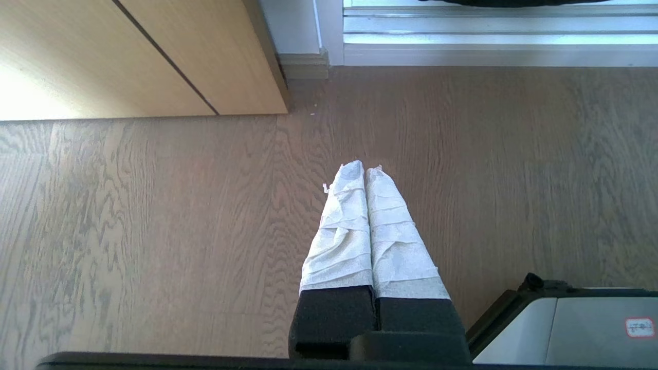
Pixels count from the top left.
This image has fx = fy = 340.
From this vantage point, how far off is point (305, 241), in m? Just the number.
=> 0.682
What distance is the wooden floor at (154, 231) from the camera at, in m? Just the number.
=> 0.702
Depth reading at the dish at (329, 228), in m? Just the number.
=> no dish in this image
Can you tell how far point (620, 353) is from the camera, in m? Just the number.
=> 0.394
